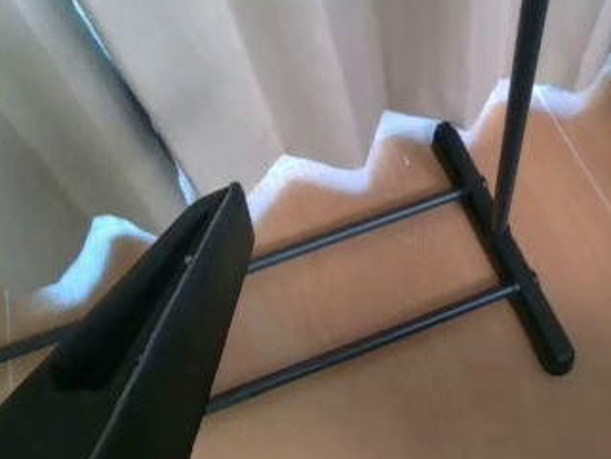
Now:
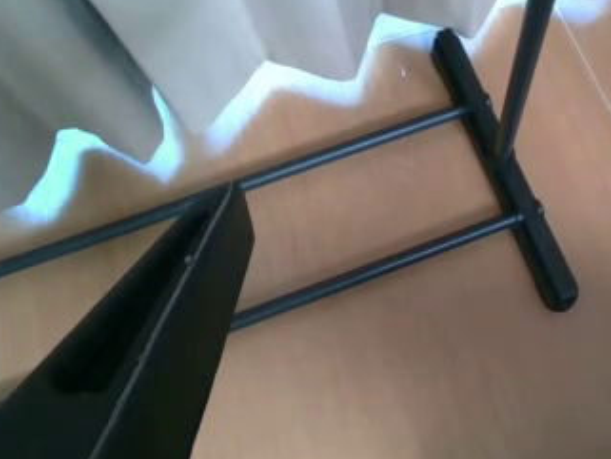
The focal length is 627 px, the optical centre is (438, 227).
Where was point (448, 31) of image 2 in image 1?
[446, 124]
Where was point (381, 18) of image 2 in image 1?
[386, 114]
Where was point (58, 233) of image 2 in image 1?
[87, 310]
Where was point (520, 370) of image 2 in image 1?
[522, 432]
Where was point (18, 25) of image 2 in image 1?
[73, 119]
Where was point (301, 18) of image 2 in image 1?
[315, 112]
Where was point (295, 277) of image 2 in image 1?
[307, 347]
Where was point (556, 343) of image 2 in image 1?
[556, 405]
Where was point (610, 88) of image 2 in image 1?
[595, 170]
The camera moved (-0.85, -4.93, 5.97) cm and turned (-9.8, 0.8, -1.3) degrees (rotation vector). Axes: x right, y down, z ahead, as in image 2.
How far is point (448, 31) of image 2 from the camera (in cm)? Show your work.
In image 1: (446, 124)
Lens distortion: small
Corrected for the turn = (446, 124) rotated by (9.8, -0.8, 1.3) degrees = (441, 10)
Shift in y = 10 - 31 = -21 px
Pixels from centre = 10 - 227 = -217 px
Depth = (focal length * move down - pixels from centre * move ahead) / shift = (627 * (-4.93) - (-217) * 5.97) / (-21) = (-3091.11 - (-1295.49)) / (-21) = -1795.62 / (-21) = 85.5 cm
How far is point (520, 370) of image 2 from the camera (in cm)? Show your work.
In image 1: (522, 432)
Lens distortion: small
Corrected for the turn = (522, 432) rotated by (9.8, -0.8, 1.3) degrees = (507, 320)
Shift in y = 320 - 370 = -50 px
Pixels from centre = 320 - 227 = 93 px
Depth = (focal length * move down - pixels from centre * move ahead) / shift = (627 * (-4.93) - 93 * 5.97) / (-50) = (-3091.11 - 555.21) / (-50) = -3646.32 / (-50) = 72.9 cm
